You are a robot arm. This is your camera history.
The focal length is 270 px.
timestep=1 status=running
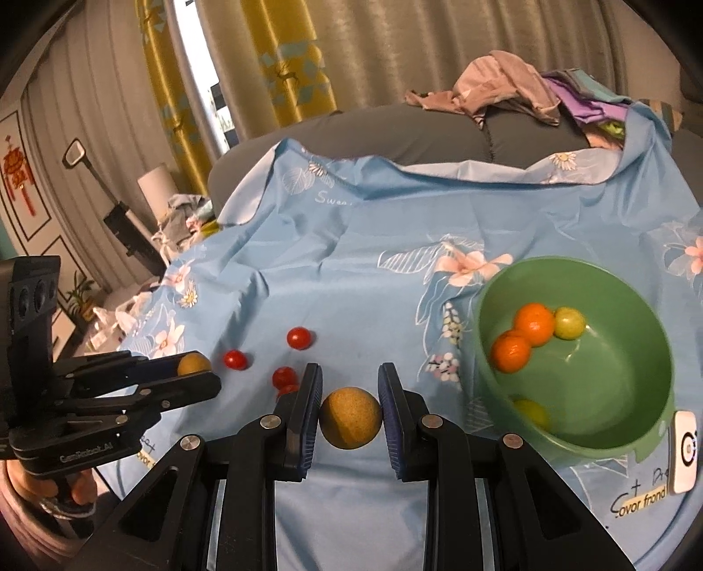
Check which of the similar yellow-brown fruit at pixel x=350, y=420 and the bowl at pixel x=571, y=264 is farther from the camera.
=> The bowl.
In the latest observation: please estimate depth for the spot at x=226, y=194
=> About 669mm.
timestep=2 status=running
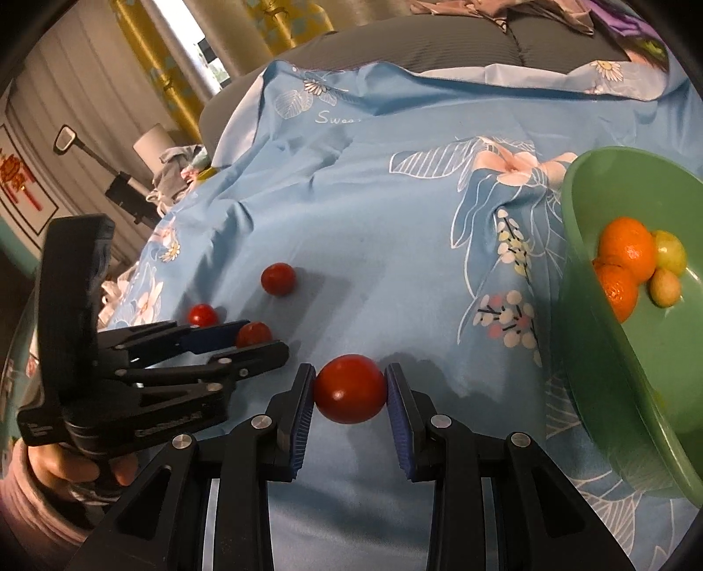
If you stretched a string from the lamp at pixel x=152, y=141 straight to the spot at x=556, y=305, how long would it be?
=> About 1312mm.
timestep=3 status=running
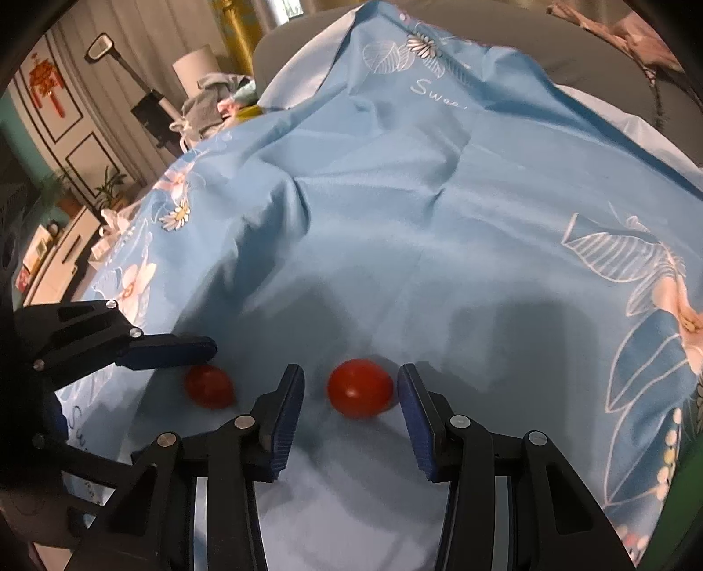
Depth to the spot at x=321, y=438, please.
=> About 120mm.
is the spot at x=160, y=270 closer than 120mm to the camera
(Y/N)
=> N.
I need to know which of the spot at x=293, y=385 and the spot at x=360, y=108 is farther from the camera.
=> The spot at x=360, y=108.
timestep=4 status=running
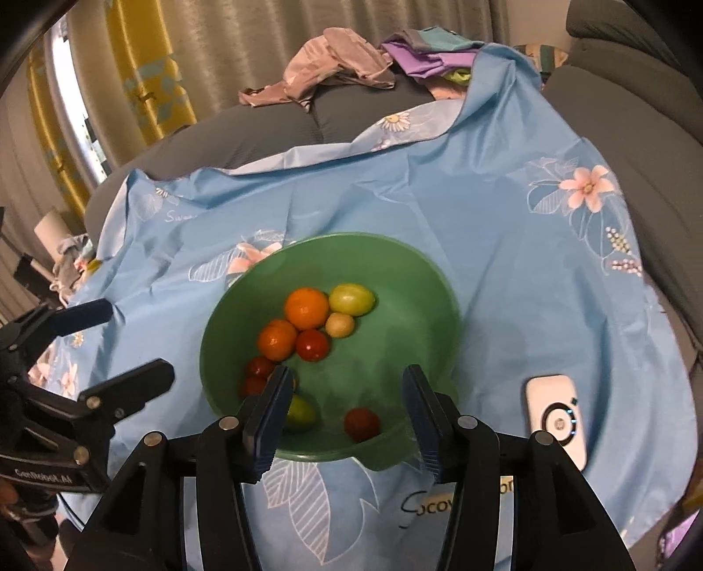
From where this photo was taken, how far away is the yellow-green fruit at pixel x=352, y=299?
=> About 268mm.
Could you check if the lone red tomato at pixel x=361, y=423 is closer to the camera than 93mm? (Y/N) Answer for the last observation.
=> N.
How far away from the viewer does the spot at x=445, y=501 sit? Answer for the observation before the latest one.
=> About 91mm.
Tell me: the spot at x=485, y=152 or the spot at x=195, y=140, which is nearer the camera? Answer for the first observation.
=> The spot at x=485, y=152.
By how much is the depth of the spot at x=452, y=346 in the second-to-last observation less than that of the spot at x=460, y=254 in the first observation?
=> 203mm.
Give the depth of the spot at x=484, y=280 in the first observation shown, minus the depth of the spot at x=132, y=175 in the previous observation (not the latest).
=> -1208mm.
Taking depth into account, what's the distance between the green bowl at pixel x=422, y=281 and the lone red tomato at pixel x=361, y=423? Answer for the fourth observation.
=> About 127mm.
